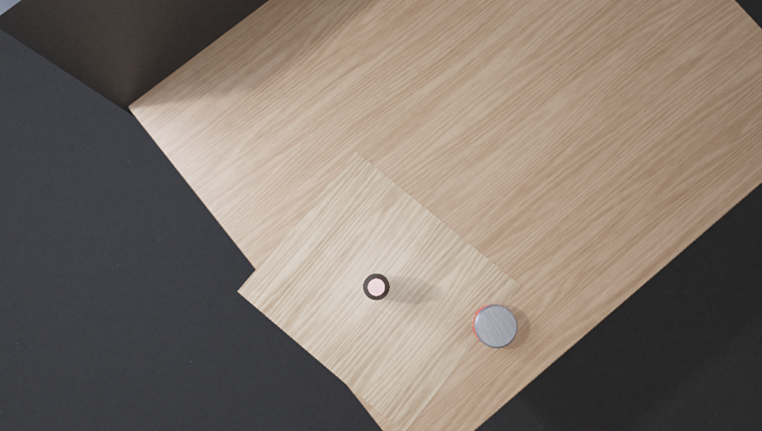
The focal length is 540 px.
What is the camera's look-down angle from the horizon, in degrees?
84
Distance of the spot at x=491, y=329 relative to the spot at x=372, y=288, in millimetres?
264
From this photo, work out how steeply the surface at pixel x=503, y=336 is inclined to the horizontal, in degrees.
0
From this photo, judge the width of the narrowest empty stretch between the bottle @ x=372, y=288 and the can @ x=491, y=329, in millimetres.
180
